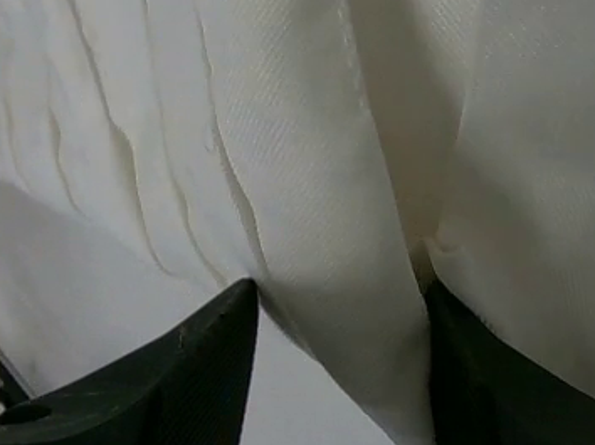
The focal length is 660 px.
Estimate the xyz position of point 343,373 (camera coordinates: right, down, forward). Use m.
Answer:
(0.010, 0.032, 0.141)

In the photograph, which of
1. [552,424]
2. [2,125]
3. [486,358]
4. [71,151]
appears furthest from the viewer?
[2,125]

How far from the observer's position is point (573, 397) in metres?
0.081

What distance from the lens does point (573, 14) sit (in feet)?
0.309

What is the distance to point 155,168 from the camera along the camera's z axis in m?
0.204

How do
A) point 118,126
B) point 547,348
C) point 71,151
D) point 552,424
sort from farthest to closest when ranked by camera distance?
point 71,151
point 118,126
point 547,348
point 552,424

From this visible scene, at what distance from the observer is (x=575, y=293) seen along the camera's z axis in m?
0.117

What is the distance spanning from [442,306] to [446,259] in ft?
0.046

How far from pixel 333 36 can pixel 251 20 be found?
0.016 meters

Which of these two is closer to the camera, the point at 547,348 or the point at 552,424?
the point at 552,424

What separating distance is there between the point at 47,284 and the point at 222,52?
33.6 cm

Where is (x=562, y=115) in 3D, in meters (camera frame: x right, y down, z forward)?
(0.043, -0.017, 0.103)

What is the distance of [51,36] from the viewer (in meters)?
0.227

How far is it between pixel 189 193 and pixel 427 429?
0.089 meters

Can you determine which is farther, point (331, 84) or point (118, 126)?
point (118, 126)

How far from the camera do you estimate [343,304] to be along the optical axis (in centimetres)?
13.2

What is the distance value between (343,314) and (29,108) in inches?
6.92

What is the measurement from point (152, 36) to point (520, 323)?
12.3 centimetres

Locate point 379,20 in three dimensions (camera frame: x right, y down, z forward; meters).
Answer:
(0.015, -0.038, 0.123)

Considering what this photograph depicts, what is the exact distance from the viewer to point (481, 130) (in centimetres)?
11.6

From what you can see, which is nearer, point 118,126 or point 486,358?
point 486,358

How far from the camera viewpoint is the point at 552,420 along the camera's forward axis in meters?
0.071

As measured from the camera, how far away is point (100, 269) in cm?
33.0
